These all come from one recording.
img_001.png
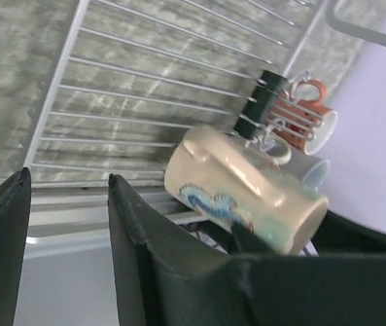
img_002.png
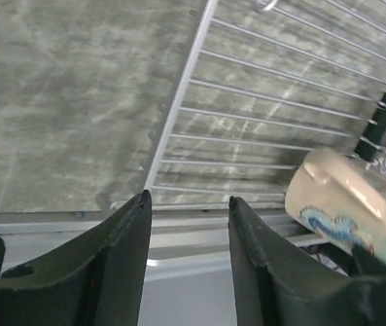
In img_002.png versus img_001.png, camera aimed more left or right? Left
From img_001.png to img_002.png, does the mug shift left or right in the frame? Right
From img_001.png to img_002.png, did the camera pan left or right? Left
